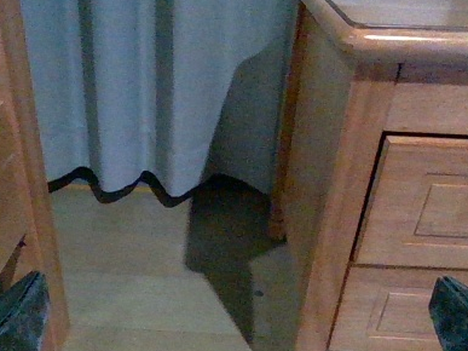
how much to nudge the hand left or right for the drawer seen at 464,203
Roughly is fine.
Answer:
right by 245 millimetres
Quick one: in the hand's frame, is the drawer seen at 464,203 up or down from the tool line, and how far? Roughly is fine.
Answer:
down by 165 millimetres
